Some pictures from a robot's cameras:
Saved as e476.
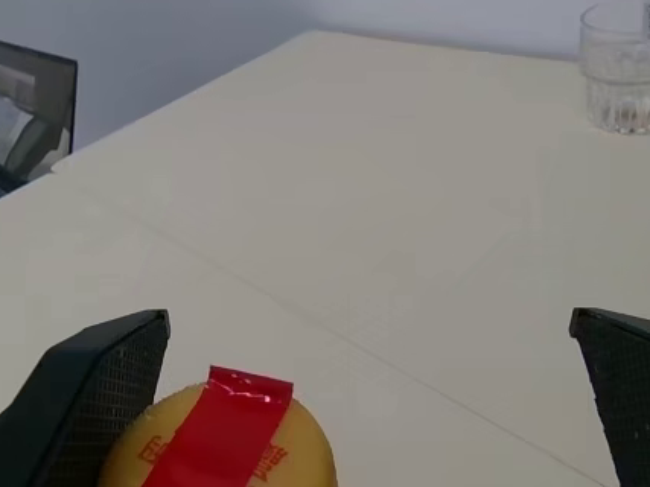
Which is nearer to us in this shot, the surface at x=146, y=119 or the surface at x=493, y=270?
The surface at x=493, y=270
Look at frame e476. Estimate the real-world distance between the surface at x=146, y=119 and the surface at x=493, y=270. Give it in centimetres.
Around 46.8 centimeters
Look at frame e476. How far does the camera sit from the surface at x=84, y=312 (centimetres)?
Around 39.8 centimeters
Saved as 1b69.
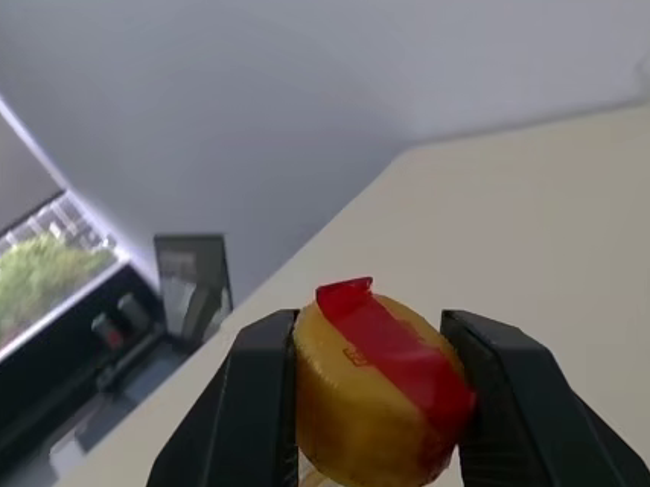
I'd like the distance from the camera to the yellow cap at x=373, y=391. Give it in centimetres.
Around 7.6 centimeters
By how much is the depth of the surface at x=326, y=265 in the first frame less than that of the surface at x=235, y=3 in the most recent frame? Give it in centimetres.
53.1 centimeters
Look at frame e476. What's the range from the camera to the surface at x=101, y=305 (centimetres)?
Around 40.1 centimeters
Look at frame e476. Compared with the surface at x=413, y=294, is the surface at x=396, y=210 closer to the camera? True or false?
False
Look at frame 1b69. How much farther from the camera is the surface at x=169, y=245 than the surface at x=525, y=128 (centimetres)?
Around 28.8 centimeters
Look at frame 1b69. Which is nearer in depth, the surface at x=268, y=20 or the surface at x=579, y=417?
The surface at x=579, y=417
